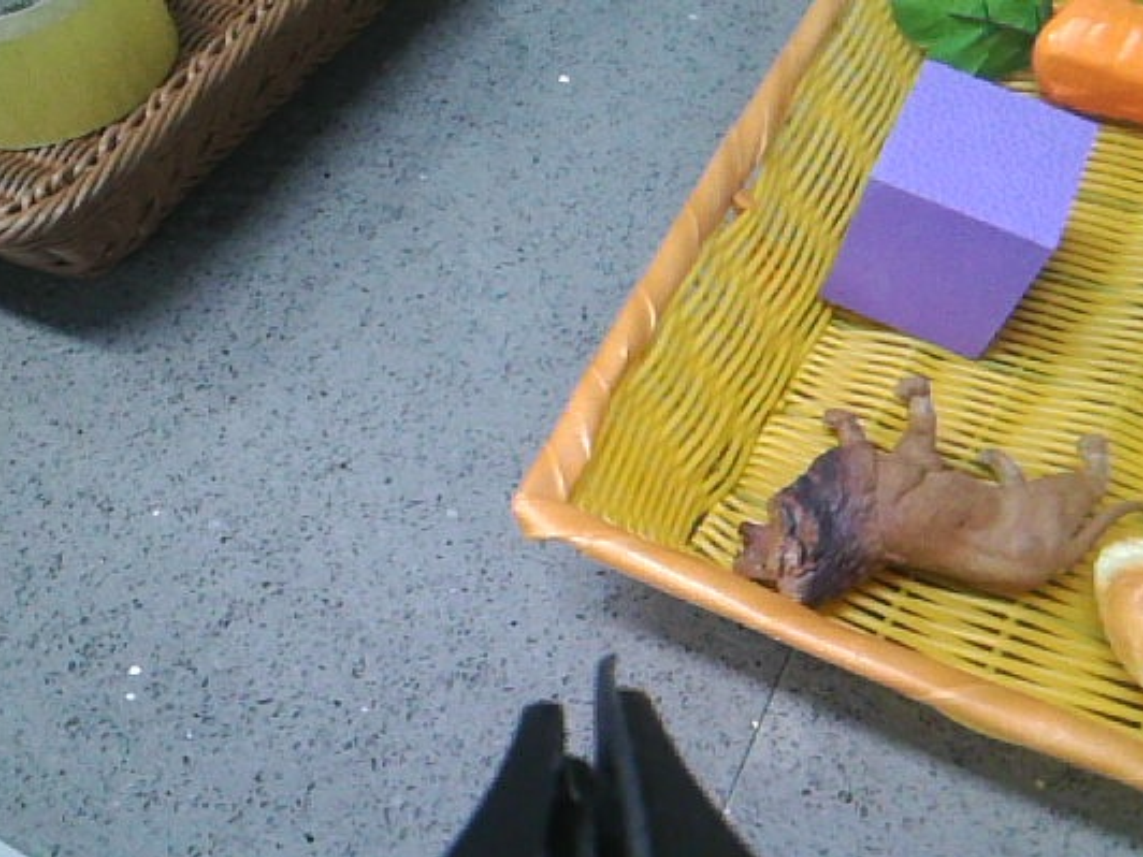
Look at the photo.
> Going left to right through the image, is the tape seen at (44, 74) the first of the brown toy seen at (869, 510) and the tape seen at (44, 74) you would count?
Yes
> If the tape seen at (44, 74) were spun around to face directly away from the orange carrot seen at (1113, 59), which side of the picture would it be facing, right or left?
Left
> Asked to hand over the left-hand one of the two as seen in the picture, which would you give, the orange carrot seen at (1113, 59) or the brown toy seen at (869, 510)?
The brown toy
> If the purple block seen at (959, 220) were dragged vertically to the bottom of the photo, would the bottom-left quarter contain it?
No
